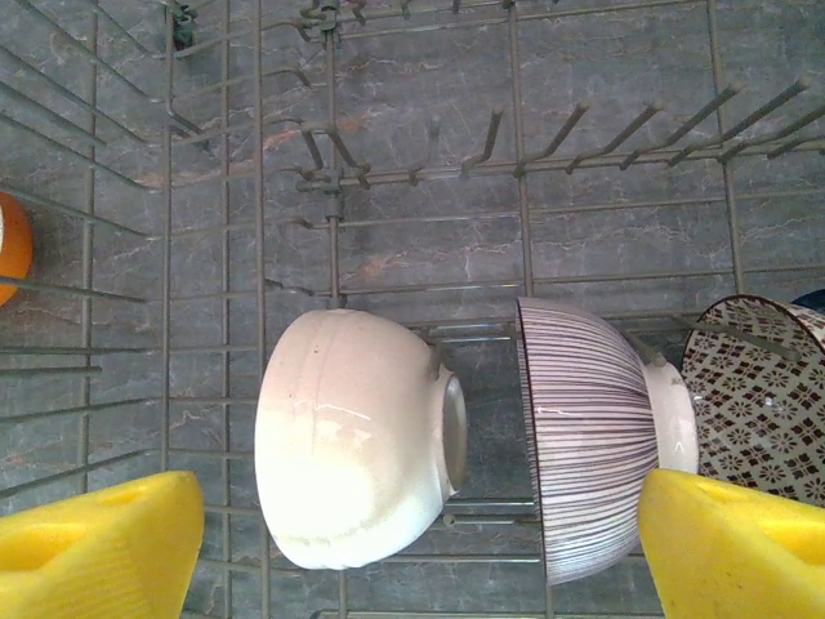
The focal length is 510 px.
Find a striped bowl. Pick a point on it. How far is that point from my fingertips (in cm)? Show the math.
Where the fingertips would meet: pixel (419, 494), depth ≈ 9.3 cm
Striped bowl: pixel (587, 440), depth ≈ 15.7 cm
Ahead = object depth − fingertip depth = 15.7 − 9.3 = 6.4 cm
Right of the fingertips ≈ 5.3 cm
Down from the fingertips ≈ 0.7 cm
Distance = √(ahead² + right² + down²) = √(6.4² + 5.3² + 0.7²) = 8.3 cm
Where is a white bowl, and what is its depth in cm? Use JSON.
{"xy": [349, 440], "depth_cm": 18.3}
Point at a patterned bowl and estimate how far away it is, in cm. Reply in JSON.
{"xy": [761, 388], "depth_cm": 24.5}
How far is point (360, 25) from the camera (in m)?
0.343
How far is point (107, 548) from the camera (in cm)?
6.7
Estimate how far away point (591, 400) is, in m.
0.161
